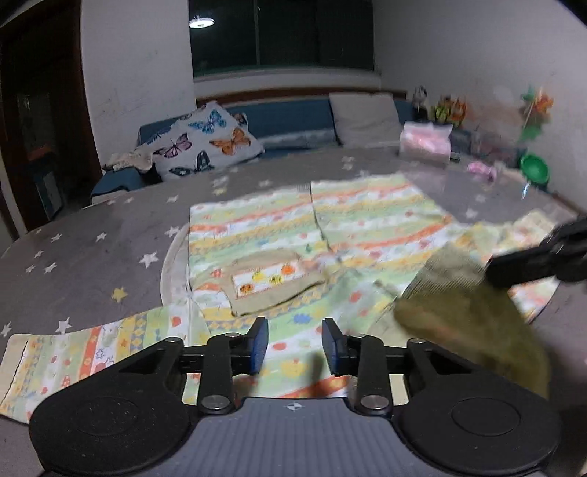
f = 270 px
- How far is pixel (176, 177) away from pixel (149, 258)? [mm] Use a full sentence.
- In the real scene, pixel (176, 177) and pixel (149, 258) are separated by 1164 millimetres, point to point.
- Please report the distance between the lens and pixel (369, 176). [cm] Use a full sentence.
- Measured from the camera, pixel (369, 176) is 46.2 centimetres away.
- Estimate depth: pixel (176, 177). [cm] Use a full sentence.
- The camera is separated from pixel (176, 177) by 127.9 centimetres.
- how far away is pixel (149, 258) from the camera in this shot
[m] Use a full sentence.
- From the lens, pixel (149, 258) is about 0.289 metres away.
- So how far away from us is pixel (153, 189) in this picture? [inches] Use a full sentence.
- Seen from the camera, pixel (153, 189) lies at a depth of 18.8 inches.
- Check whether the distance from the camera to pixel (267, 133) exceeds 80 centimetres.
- Yes.
